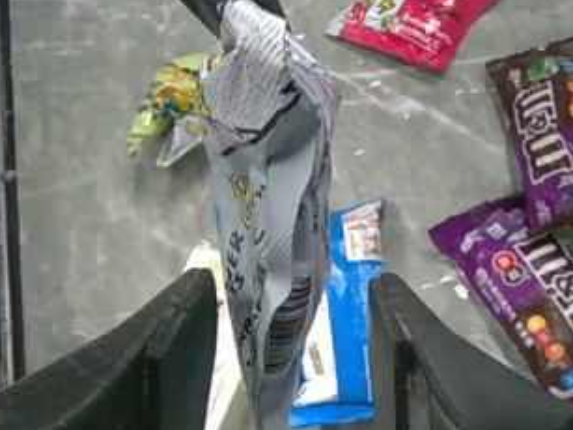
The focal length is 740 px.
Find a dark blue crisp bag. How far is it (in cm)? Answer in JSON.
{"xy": [333, 395], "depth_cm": 35.8}
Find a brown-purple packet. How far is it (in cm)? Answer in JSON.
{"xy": [540, 83], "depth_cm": 40.6}
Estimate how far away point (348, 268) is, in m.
0.38
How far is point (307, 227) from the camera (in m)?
0.12
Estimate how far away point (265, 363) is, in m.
0.13
